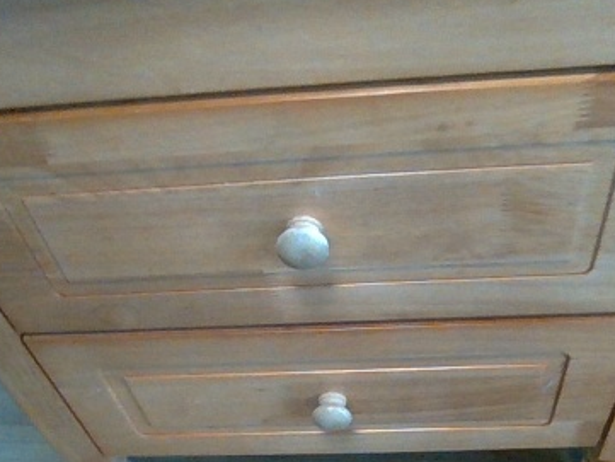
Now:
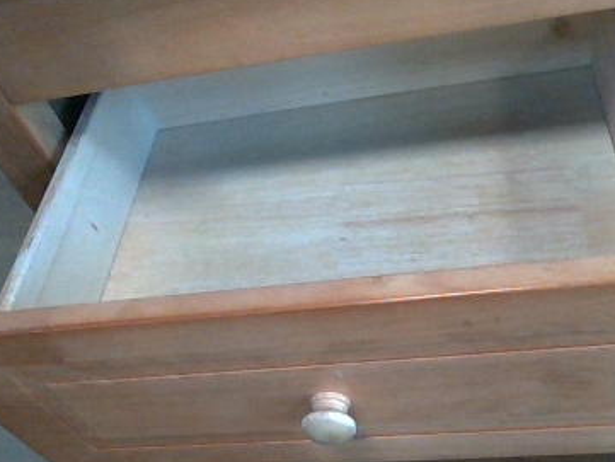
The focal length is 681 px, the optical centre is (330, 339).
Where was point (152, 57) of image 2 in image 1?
[62, 71]
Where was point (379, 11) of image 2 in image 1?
[366, 37]
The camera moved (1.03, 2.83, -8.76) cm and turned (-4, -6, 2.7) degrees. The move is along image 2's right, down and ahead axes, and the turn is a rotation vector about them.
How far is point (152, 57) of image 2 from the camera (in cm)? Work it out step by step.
In image 1: (62, 71)
Lens distortion: small
With the camera's turn undone = (62, 71) rotated by (4, 6, -2.7) degrees = (122, 37)
Shift in x = 122 - 152 = -30 px
Pixels from centre = 122 - 330 = -208 px
Depth = (focal length × move right - pixels from centre × move ahead) / shift = (681 × 1.03 - (-208) × (-8.76)) / (-30) = (701.43 - 1822.08) / (-30) = -1120.65 / (-30) = 37.4 cm
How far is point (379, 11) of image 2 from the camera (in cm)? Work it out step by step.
In image 1: (366, 37)
Lens distortion: small
With the camera's turn undone = (366, 37) rotated by (4, 6, -2.7) degrees = (425, -28)
Shift in x = 425 - 379 = 46 px
Pixels from centre = 425 - 330 = 95 px
Depth = (focal length × move right - pixels from centre × move ahead) / shift = (681 × 1.03 - 95 × (-8.76)) / 46 = (701.43 - (-832.2)) / 46 = 1533.63 / 46 = 33.3 cm
